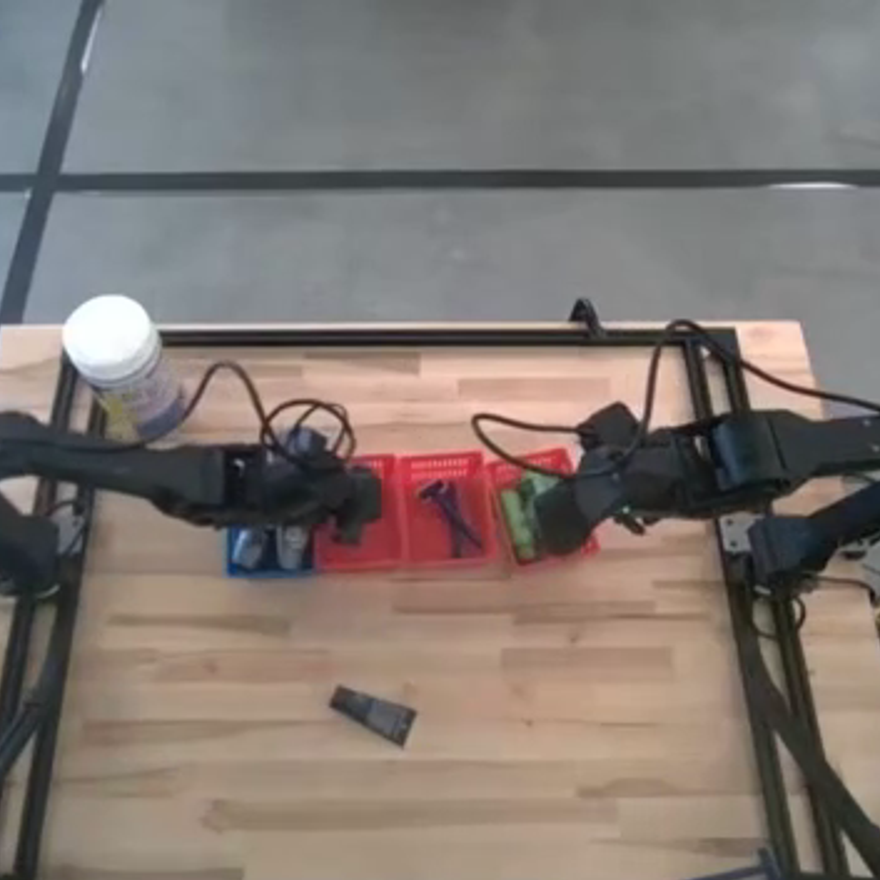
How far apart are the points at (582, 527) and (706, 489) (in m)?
0.141
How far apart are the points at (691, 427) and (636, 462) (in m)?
0.070
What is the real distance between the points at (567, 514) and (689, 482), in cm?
13.2
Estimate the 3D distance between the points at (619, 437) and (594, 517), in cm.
8.5
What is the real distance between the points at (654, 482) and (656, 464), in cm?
1.5
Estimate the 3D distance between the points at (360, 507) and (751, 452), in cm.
40.6
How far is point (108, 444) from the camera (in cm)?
73.8
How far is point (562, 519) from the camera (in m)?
0.759
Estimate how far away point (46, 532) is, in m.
0.910
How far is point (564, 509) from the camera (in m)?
0.761
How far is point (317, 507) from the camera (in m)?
0.899
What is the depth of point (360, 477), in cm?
87.8
